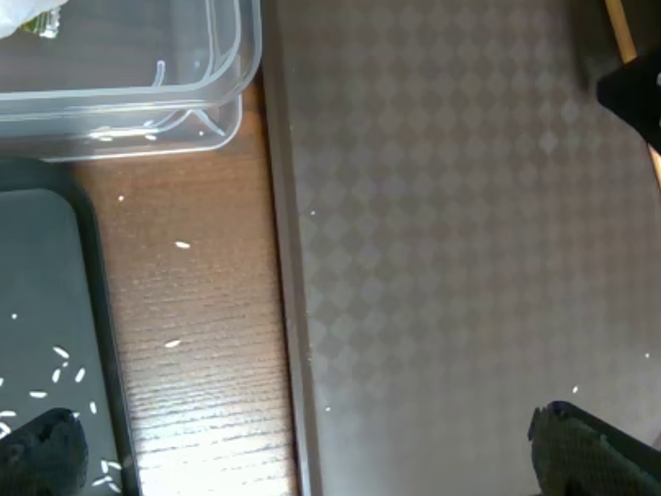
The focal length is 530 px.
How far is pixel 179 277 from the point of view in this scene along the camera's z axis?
0.250 m

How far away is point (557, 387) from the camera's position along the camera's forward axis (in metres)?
0.339

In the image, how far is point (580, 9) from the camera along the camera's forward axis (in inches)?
12.85

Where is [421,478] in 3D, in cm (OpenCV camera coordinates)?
(5.1, 13.2, 30.6)

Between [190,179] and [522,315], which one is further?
[522,315]

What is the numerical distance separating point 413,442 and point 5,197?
242mm

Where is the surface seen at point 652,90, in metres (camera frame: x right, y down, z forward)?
(0.161, -0.079, 0.272)

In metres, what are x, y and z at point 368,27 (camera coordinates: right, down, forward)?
(0.019, -0.115, 0.276)

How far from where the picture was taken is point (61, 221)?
0.227m

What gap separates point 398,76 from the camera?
28.4 centimetres

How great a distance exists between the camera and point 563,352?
33.9cm

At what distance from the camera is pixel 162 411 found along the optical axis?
25.1cm

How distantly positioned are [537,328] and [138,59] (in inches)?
10.57

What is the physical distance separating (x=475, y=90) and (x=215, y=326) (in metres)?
0.192

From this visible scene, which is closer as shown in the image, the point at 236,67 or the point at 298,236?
the point at 236,67

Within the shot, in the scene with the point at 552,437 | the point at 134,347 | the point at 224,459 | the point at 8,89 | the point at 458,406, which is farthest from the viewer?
the point at 458,406

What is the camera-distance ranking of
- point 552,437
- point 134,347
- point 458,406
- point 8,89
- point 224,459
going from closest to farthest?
1. point 552,437
2. point 8,89
3. point 134,347
4. point 224,459
5. point 458,406

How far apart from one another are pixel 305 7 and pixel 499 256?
0.175 m

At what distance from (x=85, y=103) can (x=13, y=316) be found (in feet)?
0.421

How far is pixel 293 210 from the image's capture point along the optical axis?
0.267 m

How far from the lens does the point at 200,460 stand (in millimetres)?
260

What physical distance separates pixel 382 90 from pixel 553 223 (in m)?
0.137

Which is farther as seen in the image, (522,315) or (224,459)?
(522,315)
